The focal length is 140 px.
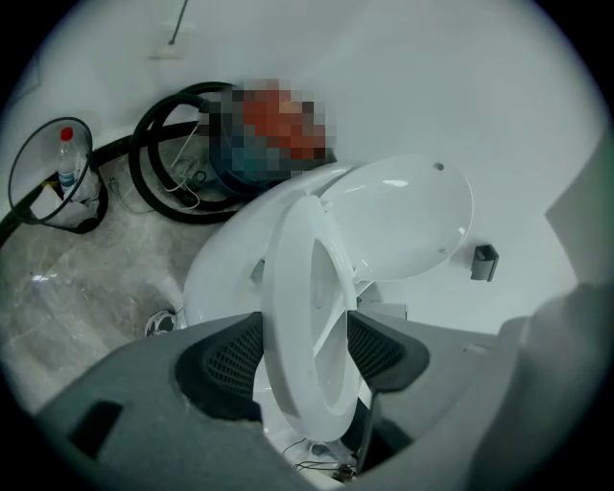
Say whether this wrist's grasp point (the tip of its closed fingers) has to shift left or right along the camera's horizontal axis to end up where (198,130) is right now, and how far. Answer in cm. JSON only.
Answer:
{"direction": "left", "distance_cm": 48.8}

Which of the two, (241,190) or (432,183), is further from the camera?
(241,190)

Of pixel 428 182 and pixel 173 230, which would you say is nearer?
pixel 428 182

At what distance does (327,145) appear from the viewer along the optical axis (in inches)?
24.57

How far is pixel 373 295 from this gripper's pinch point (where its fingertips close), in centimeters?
113.0

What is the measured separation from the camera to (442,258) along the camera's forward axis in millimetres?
355

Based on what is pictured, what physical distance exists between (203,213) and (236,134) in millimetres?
344

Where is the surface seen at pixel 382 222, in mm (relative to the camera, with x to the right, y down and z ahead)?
(208, -56, 376)

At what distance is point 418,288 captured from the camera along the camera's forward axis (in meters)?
0.818

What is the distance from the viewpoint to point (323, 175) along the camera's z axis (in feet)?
1.043

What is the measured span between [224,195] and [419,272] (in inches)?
31.93

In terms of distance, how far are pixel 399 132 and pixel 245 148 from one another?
0.603m

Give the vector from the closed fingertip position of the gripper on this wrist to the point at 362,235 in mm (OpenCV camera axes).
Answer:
(151, -76, 299)

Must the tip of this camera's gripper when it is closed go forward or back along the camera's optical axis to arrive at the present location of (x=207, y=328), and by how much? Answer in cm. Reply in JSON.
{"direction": "back", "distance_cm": 5.3}

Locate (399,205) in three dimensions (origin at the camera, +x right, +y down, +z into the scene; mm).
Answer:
(240, -98, 337)

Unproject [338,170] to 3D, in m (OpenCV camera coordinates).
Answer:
(0.072, -0.174, 0.319)

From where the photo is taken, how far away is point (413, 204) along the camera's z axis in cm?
32.3

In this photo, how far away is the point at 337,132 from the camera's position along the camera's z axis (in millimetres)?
572

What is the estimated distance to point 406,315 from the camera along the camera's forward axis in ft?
2.189

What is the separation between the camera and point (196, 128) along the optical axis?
0.353 metres

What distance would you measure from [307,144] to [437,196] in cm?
39.8

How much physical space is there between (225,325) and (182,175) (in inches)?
25.72

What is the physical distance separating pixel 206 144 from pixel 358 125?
689 millimetres

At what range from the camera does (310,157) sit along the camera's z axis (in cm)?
46.2

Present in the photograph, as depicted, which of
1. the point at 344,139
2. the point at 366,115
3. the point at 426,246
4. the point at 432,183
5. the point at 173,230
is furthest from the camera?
the point at 344,139

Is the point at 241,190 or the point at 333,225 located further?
the point at 241,190

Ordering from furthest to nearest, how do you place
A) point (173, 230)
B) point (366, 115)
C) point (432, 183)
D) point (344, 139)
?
point (344, 139) > point (366, 115) > point (173, 230) > point (432, 183)
